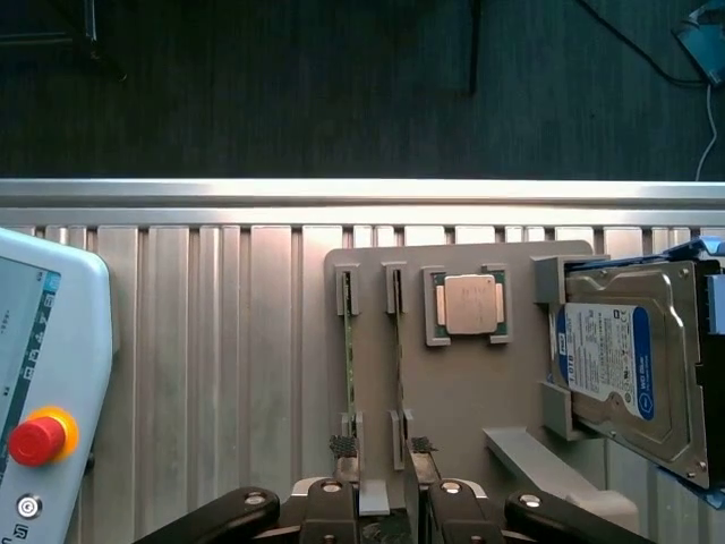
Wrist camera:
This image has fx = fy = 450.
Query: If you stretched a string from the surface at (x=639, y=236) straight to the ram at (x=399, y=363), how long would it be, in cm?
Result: ~22.0 cm
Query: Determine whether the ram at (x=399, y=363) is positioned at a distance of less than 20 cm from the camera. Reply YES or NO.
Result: NO.
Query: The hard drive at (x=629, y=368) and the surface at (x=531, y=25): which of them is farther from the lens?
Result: The surface at (x=531, y=25) sits farther back.
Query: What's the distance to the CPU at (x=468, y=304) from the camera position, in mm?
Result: The camera is 327 mm from the CPU at (x=468, y=304).
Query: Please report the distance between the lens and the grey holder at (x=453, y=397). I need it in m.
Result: Roughly 0.338 m.
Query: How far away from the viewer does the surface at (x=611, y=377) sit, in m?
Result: Roughly 0.259 m.
